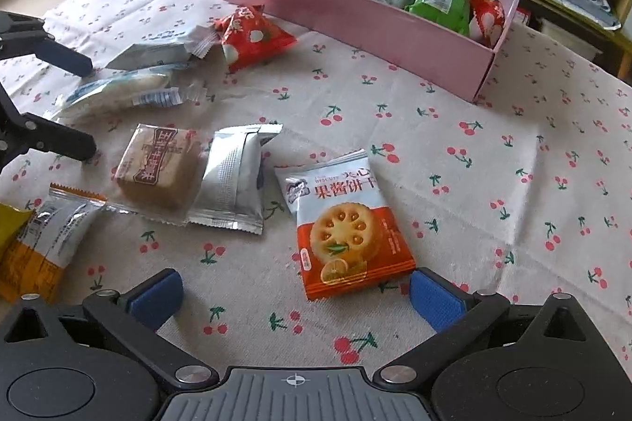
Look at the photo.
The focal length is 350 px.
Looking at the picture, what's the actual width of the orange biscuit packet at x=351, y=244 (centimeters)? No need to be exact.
~5 cm

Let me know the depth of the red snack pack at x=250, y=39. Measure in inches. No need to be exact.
~9 in

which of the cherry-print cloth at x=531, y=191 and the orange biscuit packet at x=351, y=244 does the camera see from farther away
the cherry-print cloth

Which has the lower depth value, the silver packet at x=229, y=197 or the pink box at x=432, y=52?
the silver packet

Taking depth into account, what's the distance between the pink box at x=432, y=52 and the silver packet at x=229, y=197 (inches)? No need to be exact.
~7 in

